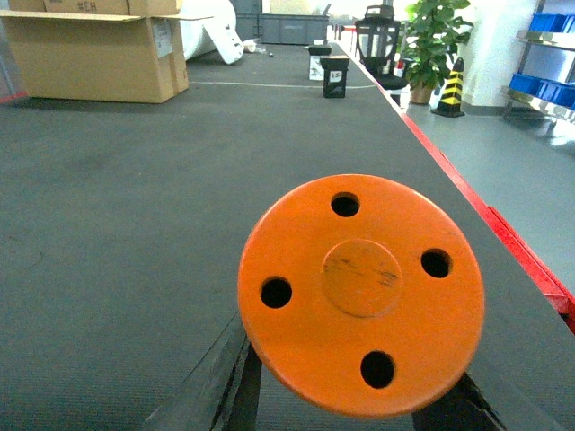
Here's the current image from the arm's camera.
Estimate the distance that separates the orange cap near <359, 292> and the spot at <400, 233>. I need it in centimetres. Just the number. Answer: 1.3
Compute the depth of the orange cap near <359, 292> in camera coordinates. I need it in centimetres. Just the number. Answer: 6.7
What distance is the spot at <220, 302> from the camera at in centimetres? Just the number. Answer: 41.1
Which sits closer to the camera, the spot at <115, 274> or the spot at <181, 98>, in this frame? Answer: spot at <115, 274>
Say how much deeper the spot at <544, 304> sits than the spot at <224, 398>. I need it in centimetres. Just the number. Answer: 35.8
